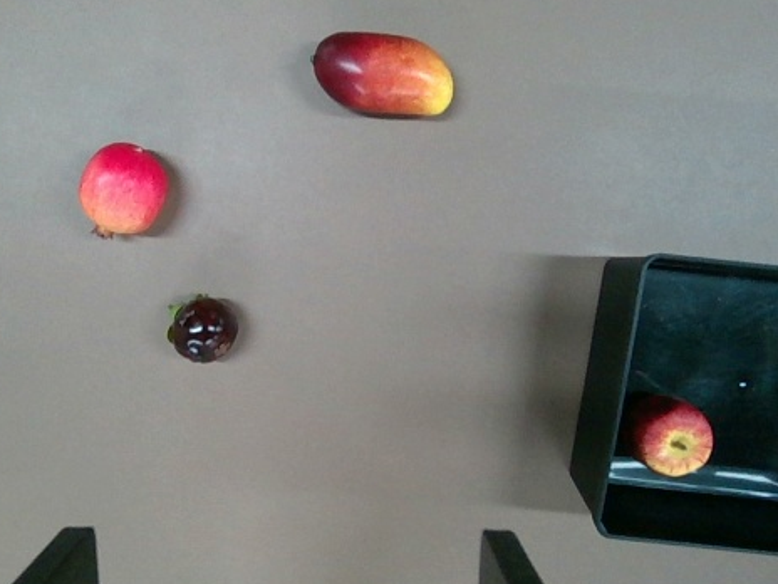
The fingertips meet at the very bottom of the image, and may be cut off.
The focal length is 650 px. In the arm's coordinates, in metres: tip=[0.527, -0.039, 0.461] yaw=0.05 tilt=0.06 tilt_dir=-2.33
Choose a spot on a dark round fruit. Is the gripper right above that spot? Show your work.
Dark round fruit: at (202, 331)
Where the gripper would land: (338, 320)
Gap right in the picture ≈ -0.120 m
Gap up in the picture ≈ -0.001 m
Picture right, in the arm's axes = (cos(yaw), sin(yaw)) = (cos(0.05), sin(0.05)) = (0.999, 0.050)
Picture up, in the arm's axes = (-sin(yaw), cos(yaw)) = (-0.050, 0.999)
Move = gap right × picture right + gap up × picture up = -0.120 × (0.999, 0.050) + (-0.001) × (-0.050, 0.999) = (-0.120, -0.007) m
Goal = tip + move = (0.527, -0.039) + (-0.120, -0.007) = (0.407, -0.046) m
Distance to move = √((-0.120)² + (-0.007)²) = 0.120 m
Lined up (within 0.02 m)? 0.120 ≥ 0.02, so no
